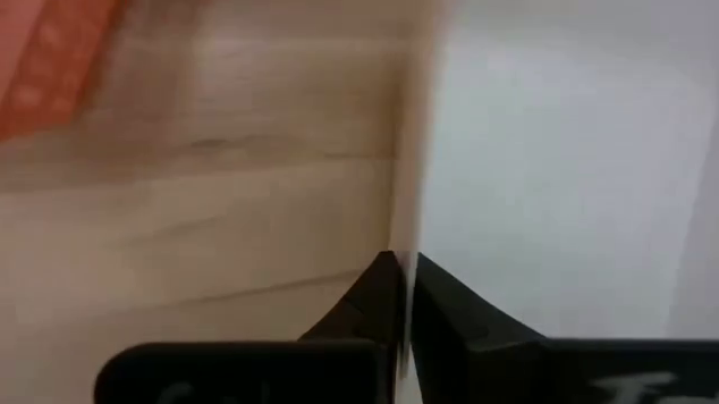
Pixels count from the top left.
The spot at x=702, y=35 — depth? No need to be exact. Spell it out.
Answer: Eighteen centimetres.
Let me know the depth of the spot at x=364, y=32. No need to be exact. Spell it out.
Answer: Fourteen centimetres.
please estimate depth for the spot at x=437, y=185
No need to be exact. Spell it out.
Answer: Sixteen centimetres.
The spot at x=508, y=140 — depth? No need to be exact. Spell it out.
Answer: Sixteen centimetres.
Tell me how far into the scene the spot at x=69, y=294 sits, measured from the camera. No need to be exact. Spell it out.
Answer: Twelve centimetres.
By what amount is the spot at x=440, y=175 deeper than the spot at x=228, y=252? No need to be exact. Spell it out.
Answer: Two centimetres.
The spot at x=508, y=140 from the spot at x=228, y=252, distance? No need to be exact. Spell it out.
Answer: Thirteen centimetres.
